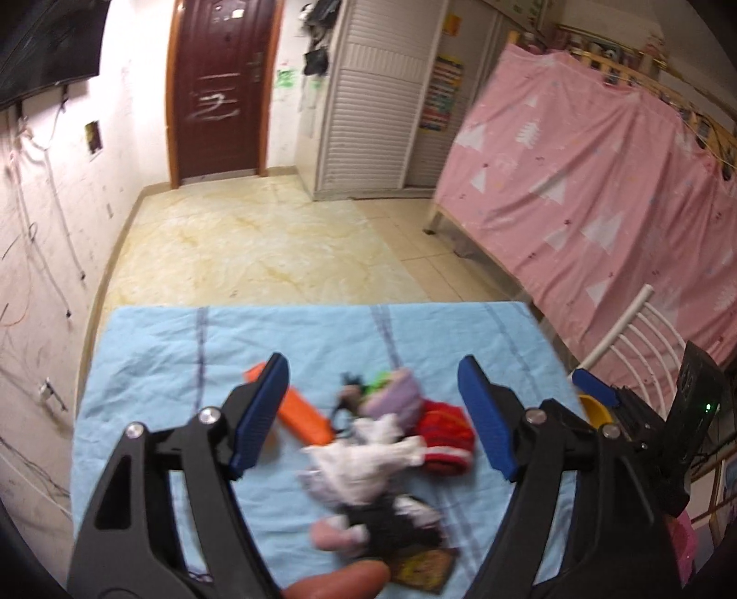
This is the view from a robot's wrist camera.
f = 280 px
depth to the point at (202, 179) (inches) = 80.1
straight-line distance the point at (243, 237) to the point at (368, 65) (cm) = 140.3
